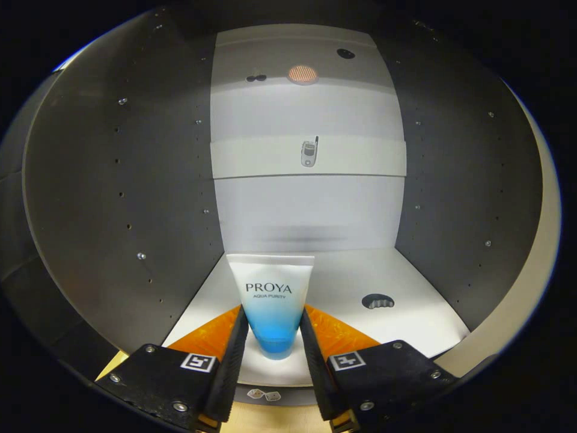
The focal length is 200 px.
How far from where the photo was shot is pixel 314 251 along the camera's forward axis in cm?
34.7

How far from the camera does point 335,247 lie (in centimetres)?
34.5

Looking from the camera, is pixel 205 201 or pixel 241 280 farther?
pixel 205 201

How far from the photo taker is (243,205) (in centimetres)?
32.1

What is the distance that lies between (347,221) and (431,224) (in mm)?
146

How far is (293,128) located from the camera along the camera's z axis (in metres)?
0.285

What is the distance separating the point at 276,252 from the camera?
348mm

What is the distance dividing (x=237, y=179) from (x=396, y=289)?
30.9 cm

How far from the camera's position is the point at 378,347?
6.2 centimetres

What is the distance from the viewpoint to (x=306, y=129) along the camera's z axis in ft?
0.934

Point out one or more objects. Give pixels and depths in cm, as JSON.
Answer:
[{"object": "pale cabinet shelf", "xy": [416, 313], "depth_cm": 17.3}, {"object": "upright tube", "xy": [271, 301], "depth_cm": 10.2}]

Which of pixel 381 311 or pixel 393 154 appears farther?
pixel 393 154

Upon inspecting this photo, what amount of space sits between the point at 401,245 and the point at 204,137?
399mm

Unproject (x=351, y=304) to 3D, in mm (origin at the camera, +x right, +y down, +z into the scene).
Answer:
(80, 121, 210)

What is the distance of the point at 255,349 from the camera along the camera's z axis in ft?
0.483

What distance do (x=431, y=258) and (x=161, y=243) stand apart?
1.134ft

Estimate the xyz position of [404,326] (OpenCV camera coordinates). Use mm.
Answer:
(133, 137, 158)

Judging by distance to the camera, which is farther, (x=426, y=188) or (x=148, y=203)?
(x=426, y=188)
